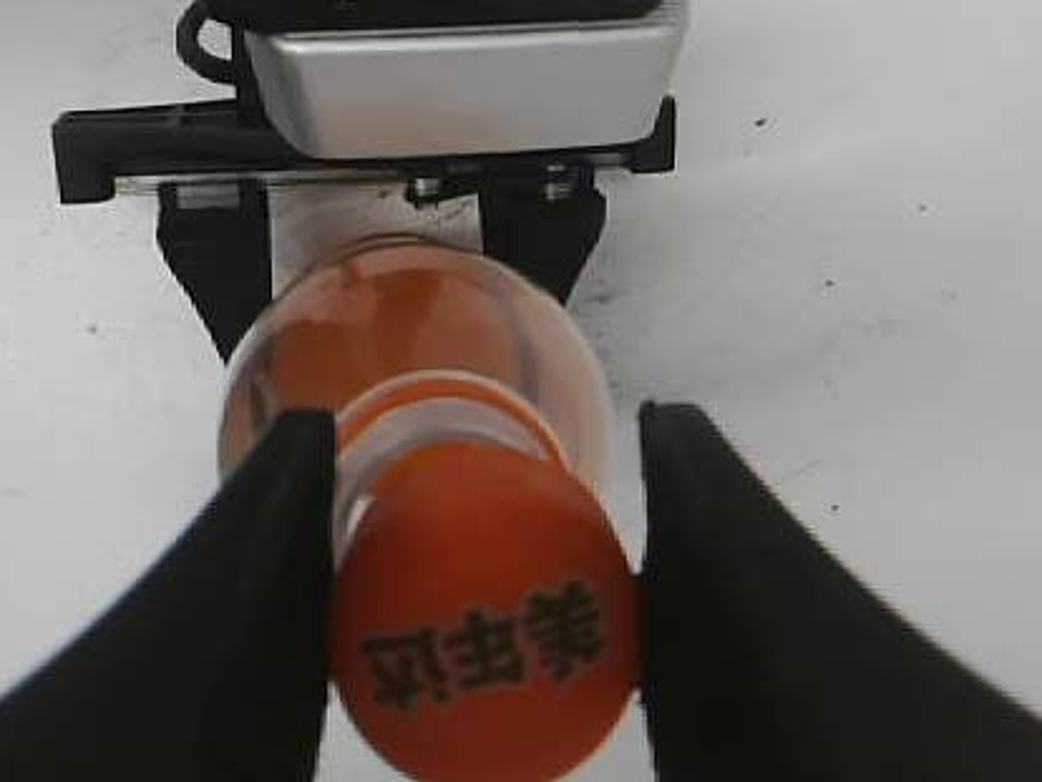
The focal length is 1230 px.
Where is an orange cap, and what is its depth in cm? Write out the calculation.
Location: (484, 614)
Opposite edges: (333, 619), (635, 619)
Size in the image = 635 - 333 = 302 px
Physical size ~ 2.5 cm
Distance = focal length * physical size / size in the image = 1230 * 2.5 / 302 = 10.2 cm
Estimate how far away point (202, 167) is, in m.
0.27
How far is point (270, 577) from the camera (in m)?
0.09
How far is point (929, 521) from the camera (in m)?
0.36
